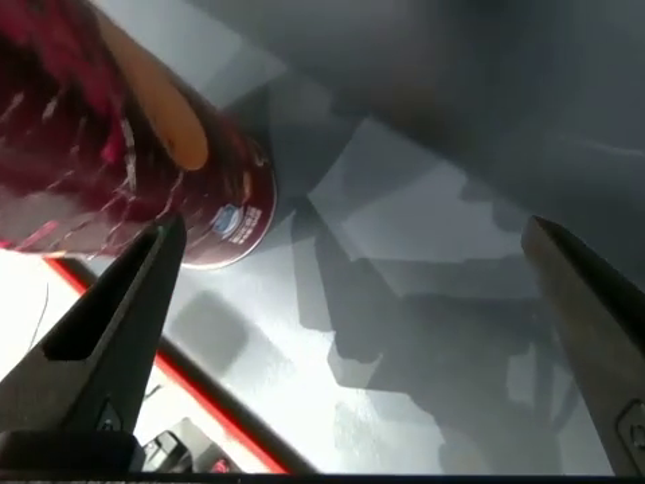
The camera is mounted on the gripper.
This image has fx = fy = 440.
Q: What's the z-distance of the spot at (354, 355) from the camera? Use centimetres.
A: Approximately 19.8 cm.
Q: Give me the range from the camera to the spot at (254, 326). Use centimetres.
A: Approximately 20.9 cm.
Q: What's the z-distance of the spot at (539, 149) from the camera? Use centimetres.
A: Approximately 19.8 cm.
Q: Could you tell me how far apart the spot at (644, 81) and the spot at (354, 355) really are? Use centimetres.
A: Approximately 17.9 cm.
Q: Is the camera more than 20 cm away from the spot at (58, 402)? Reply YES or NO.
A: NO.
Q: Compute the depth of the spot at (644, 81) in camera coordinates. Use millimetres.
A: Approximately 193 mm.
